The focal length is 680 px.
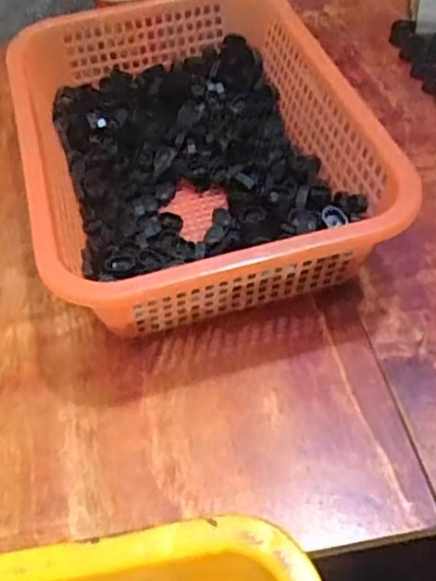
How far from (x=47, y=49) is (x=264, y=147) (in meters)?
0.216

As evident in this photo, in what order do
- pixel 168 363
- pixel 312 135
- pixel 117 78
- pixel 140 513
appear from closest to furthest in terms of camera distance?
pixel 140 513 → pixel 168 363 → pixel 312 135 → pixel 117 78

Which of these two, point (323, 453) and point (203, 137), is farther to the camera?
point (203, 137)

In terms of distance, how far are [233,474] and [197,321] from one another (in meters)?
0.109

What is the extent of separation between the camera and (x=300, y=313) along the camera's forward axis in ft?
1.618

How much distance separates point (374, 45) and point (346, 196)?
245 mm

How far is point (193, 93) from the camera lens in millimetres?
615

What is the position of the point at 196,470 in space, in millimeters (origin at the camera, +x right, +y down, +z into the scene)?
(-13, 109, 425)

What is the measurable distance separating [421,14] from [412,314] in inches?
13.61

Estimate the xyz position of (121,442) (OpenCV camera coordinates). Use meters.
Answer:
(-0.061, 0.096, 0.437)

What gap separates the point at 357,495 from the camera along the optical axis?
417 mm

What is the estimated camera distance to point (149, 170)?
1.877 ft

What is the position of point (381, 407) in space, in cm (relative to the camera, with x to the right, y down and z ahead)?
(10.5, 7.5, 45.0)

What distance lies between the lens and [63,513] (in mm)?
412

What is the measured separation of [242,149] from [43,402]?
10.41 inches

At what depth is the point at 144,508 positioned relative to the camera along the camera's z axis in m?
0.411

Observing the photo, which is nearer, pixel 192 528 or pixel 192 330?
pixel 192 528

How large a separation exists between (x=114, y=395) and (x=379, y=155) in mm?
243

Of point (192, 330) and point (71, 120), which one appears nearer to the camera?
point (192, 330)

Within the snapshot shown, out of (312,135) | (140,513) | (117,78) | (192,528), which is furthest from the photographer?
(117,78)

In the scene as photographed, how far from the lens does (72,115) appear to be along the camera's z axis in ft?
1.936

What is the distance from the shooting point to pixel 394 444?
0.435m

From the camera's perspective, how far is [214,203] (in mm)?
558
